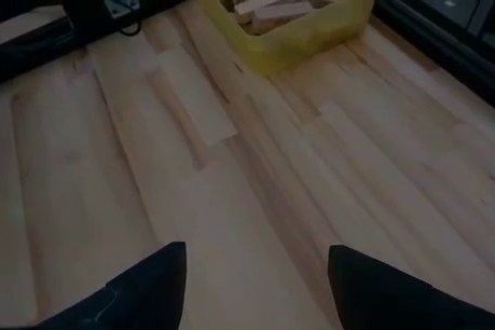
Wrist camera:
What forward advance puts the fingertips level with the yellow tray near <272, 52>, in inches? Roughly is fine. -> The approach depth from the fingertips to the yellow tray near <272, 52> is about 14 in.
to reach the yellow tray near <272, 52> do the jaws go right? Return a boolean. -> true
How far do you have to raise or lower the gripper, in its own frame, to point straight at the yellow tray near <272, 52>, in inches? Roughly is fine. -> The TCP, moving up or down in the end effector's frame to center on the yellow tray near <272, 52>, needs to go 3 in up.
